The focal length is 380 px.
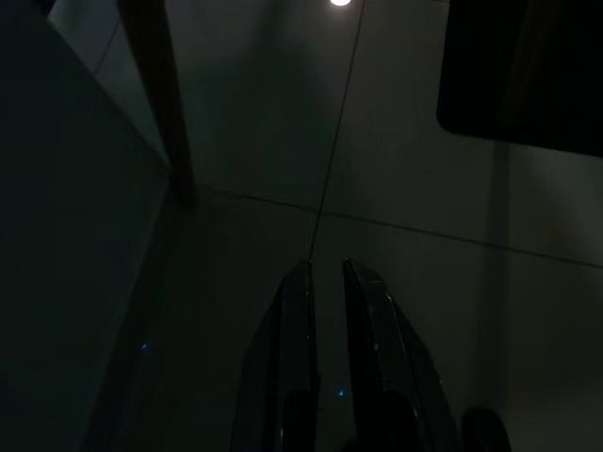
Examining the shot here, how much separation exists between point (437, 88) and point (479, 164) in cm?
19.5

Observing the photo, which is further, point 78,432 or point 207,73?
point 207,73

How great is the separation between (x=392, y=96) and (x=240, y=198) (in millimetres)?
404

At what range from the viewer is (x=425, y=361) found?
7.5 centimetres

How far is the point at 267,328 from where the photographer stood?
0.274ft

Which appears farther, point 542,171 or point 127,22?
point 542,171

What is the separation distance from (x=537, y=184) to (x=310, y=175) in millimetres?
476

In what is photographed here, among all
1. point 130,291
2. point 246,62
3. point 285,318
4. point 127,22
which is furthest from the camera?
point 246,62

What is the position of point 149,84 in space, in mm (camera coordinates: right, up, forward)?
(-190, 180, 466)

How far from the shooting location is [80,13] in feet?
3.034

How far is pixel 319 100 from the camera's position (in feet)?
2.737

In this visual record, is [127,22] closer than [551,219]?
Yes

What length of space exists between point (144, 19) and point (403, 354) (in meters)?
0.449

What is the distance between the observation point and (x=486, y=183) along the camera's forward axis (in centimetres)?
77.4

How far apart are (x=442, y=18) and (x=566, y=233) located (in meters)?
0.563

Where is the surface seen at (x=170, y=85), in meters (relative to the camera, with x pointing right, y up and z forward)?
(-0.168, 0.183, 0.480)

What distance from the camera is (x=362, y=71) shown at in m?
0.851

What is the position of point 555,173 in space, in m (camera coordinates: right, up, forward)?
(0.539, 0.114, 0.783)

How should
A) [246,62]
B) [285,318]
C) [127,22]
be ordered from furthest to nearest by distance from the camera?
[246,62], [127,22], [285,318]

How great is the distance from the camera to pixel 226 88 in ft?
2.796

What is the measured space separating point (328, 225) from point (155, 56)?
43.3 cm

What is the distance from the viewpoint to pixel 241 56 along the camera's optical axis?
2.865 ft

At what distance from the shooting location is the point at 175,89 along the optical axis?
1.631 feet
